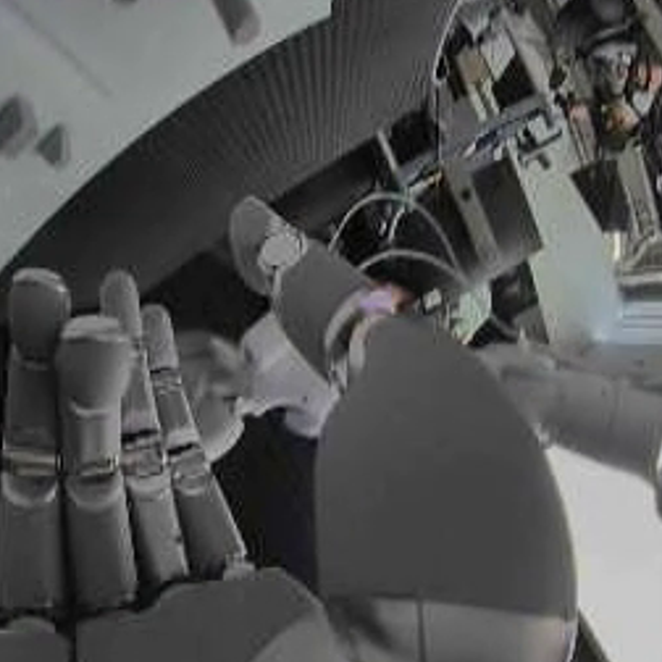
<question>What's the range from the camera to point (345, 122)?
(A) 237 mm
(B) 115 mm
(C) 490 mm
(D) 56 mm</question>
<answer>(C) 490 mm</answer>
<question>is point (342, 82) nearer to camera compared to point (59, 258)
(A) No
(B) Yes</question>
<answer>(A) No</answer>
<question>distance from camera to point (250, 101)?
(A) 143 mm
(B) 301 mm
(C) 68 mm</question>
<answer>(B) 301 mm</answer>
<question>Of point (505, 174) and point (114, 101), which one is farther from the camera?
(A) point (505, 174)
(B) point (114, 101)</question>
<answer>(A) point (505, 174)</answer>
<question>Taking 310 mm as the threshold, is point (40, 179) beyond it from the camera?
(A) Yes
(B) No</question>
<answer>(B) No</answer>
